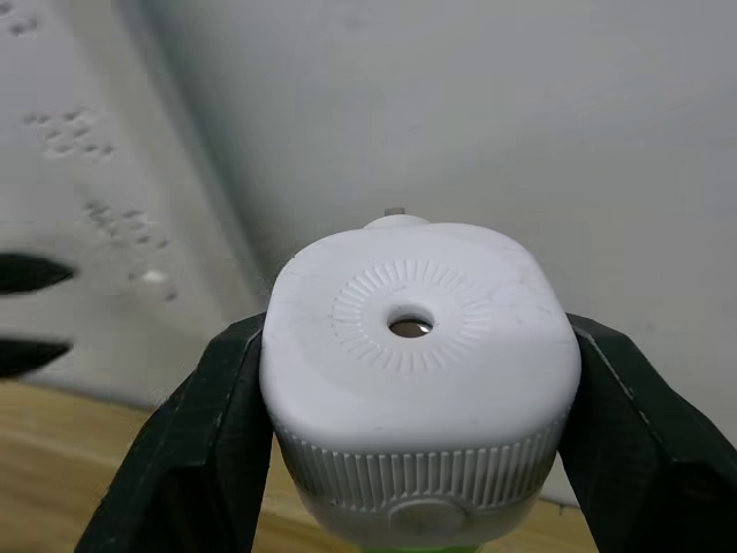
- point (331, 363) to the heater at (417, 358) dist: 0.5 in
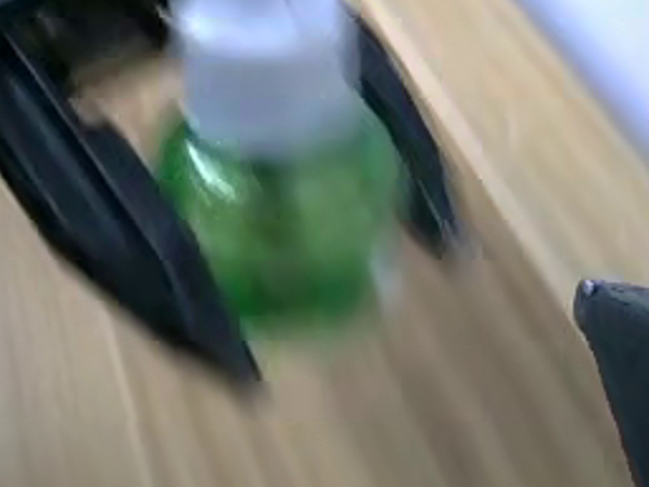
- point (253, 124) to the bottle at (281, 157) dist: 0.3 in
